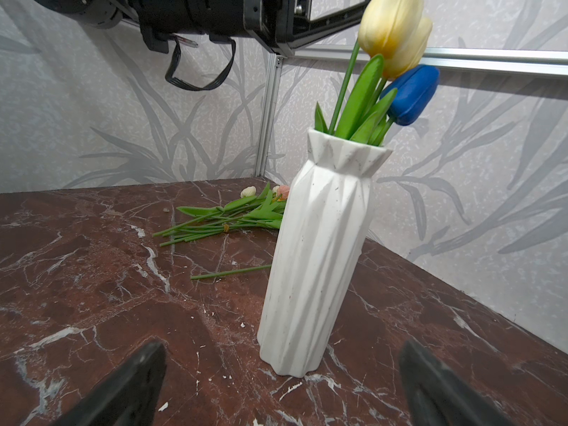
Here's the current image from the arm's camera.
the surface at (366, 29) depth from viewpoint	16.9cm.
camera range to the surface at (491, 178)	47.3cm.
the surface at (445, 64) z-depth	46.7cm.
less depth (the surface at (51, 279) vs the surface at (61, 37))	The surface at (51, 279).
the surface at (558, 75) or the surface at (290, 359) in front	The surface at (290, 359).
